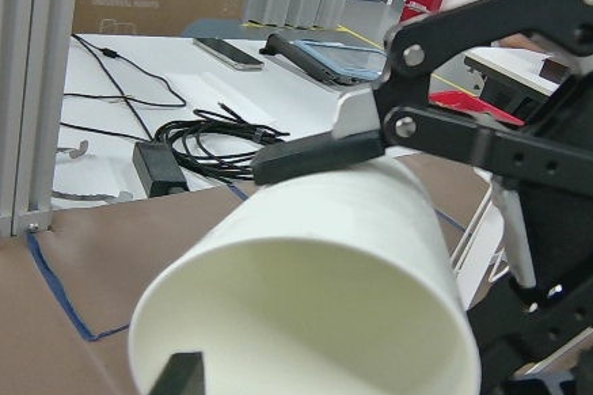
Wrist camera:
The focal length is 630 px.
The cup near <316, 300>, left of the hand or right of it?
Left
